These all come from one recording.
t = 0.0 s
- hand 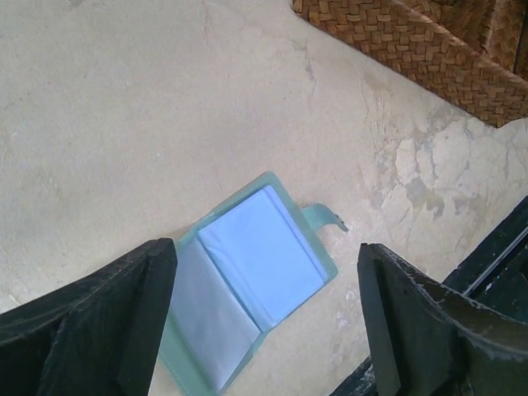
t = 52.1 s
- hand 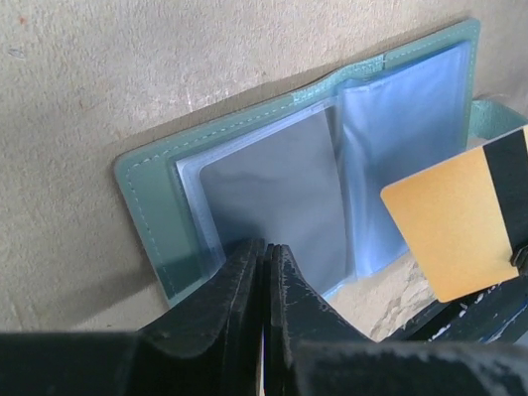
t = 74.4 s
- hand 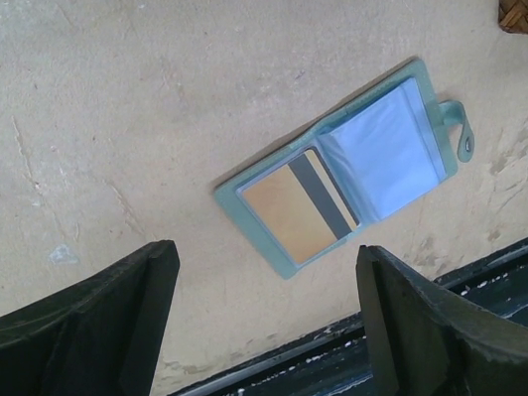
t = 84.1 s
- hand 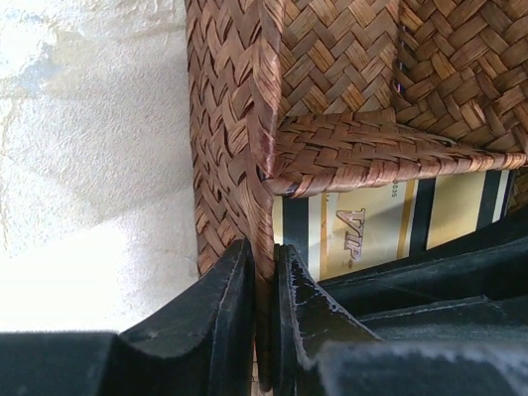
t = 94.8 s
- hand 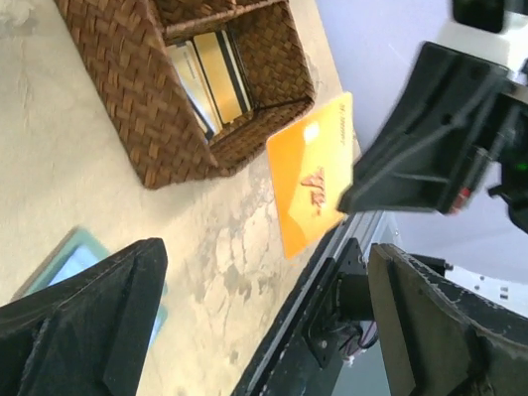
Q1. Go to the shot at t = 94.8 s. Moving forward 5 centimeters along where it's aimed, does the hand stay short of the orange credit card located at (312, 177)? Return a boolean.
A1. true

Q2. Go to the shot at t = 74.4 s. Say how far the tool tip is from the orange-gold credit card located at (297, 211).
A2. 15.4 centimeters

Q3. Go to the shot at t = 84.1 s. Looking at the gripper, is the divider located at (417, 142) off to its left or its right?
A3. right

